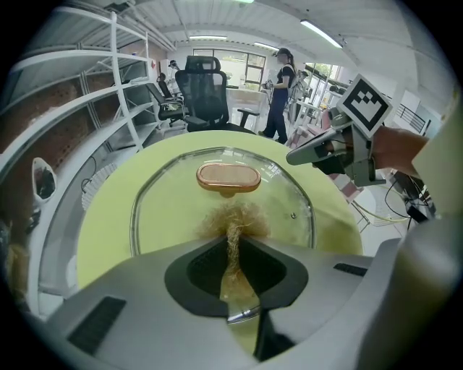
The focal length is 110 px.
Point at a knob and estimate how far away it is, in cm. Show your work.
Location: (228, 177)
Edges: (196, 178), (260, 180)
Apparent size = √((260 - 196)² + (180 - 178)²) = 64 px
Actual size ≈ 7.1 cm
Depth = focal length · actual size / apparent size = 110 · 7.1 / 64 = 12.2 cm
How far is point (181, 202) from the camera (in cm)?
16.9
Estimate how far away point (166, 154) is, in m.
0.253
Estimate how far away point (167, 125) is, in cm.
220.9
